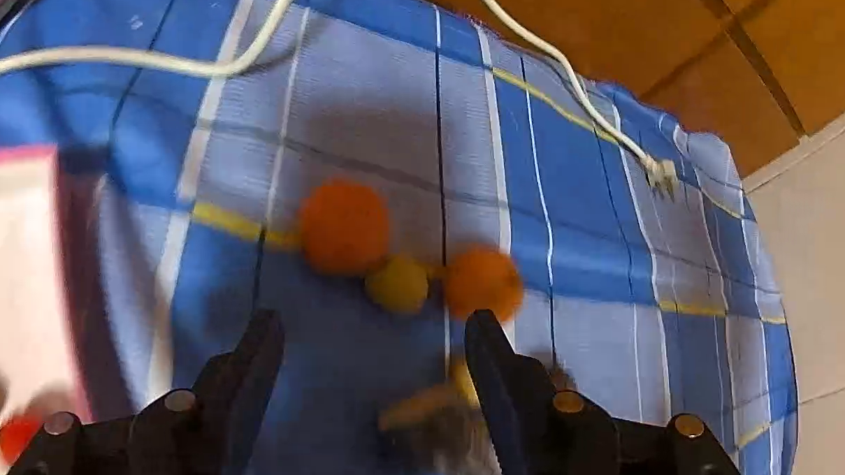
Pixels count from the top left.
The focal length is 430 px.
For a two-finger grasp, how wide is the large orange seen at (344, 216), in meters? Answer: 0.036 m
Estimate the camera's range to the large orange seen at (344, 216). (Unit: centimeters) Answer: 16.6 cm
